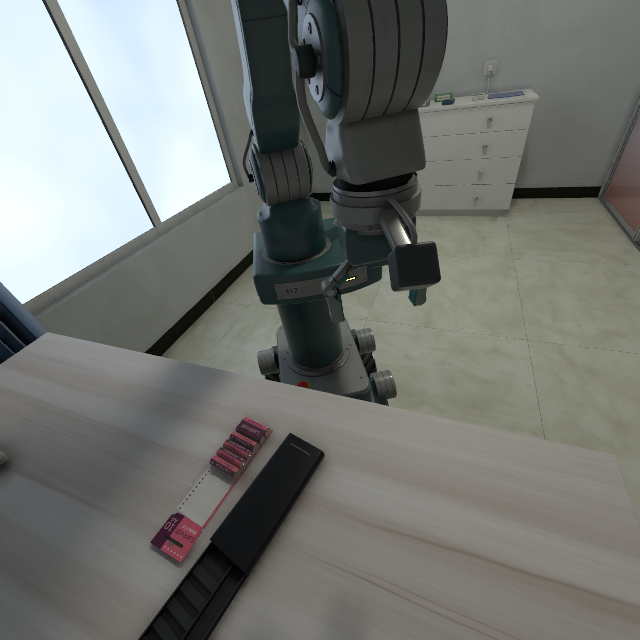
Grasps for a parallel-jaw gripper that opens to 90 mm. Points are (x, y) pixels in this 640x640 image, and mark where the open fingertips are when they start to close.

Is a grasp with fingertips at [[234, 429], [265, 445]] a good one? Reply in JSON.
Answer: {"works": true}

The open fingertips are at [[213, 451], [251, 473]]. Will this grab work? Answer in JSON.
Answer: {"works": true}

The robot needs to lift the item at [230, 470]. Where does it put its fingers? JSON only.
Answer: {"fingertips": [[226, 437], [262, 454]]}

